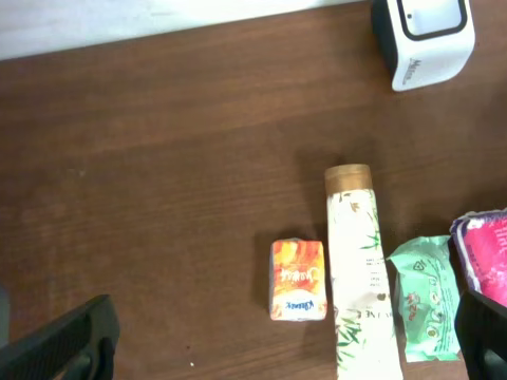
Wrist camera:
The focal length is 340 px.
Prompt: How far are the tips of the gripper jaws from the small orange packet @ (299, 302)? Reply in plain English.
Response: Estimated at 24.8 centimetres.

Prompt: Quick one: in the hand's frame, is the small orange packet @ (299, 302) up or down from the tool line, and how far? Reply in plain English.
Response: You'd move 17.1 centimetres down.

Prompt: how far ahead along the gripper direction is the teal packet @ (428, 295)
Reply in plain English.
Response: The teal packet @ (428, 295) is 16.8 centimetres ahead.

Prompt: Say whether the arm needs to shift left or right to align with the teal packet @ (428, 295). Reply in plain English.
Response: Right for the teal packet @ (428, 295).

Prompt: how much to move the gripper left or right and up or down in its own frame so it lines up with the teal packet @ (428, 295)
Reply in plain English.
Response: Move 12.7 centimetres right and 15.0 centimetres down.

